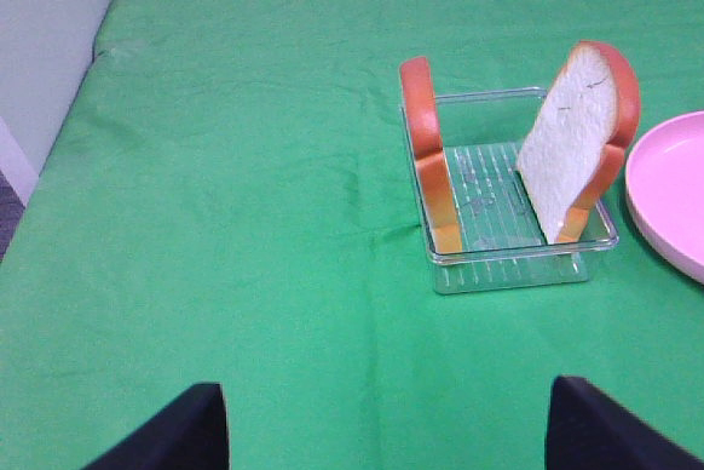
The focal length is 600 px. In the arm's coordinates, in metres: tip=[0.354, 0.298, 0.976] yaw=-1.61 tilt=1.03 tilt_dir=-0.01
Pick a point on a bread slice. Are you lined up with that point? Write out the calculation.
Bread slice: pixel (573, 150)
Spot straight below the gripper: below the image
Gap right in the image ~ 0.134 m
Gap up in the image ~ 0.282 m
Image right, in the arm's axes = (cos(yaw), sin(yaw)) = (cos(-1.61), sin(-1.61)) = (-0.039, -0.999)
Image up, in the arm's axes = (-sin(yaw), cos(yaw)) = (0.999, -0.039)
Move = gap right * image right + gap up * image up = 0.134 * (-0.039, -0.999) + 0.282 * (0.999, -0.039) = (0.276, -0.145) m
Target = tip + move = (0.354, 0.298) + (0.276, -0.145) = (0.630, 0.153) m
Length of the move = sqrt(0.276**2 + (-0.145)**2) = 0.312 m
Lined up (within 0.02 m)? 0.312 >= 0.02, so no
